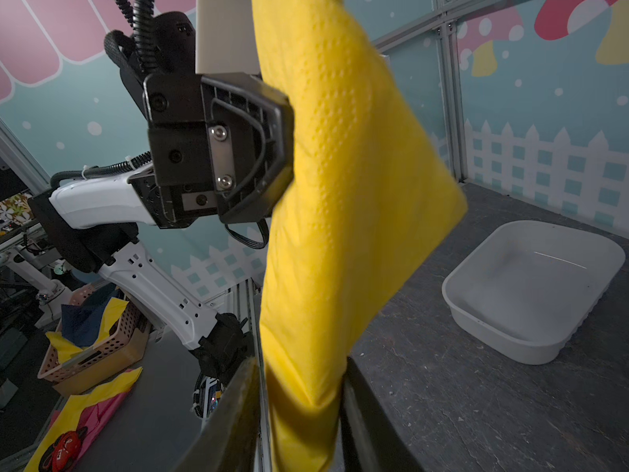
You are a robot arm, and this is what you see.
the yellow paper seen at (346, 194) vertical offset from gripper line, end-effector frame	6.9 centimeters up.
left/right shift for the yellow paper seen at (346, 194)	1.1 centimeters to the right.
the yellow paper seen at (346, 194) depth value	5.4 centimeters.
